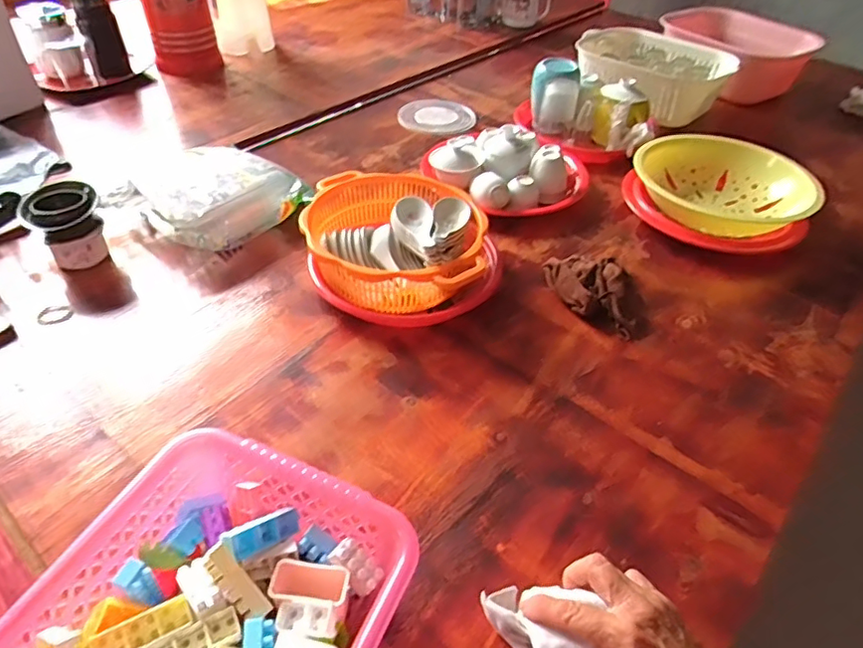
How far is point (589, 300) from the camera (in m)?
0.685
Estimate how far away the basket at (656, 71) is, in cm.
112.5
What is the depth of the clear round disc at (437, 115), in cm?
106.8
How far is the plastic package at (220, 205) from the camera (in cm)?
80.0
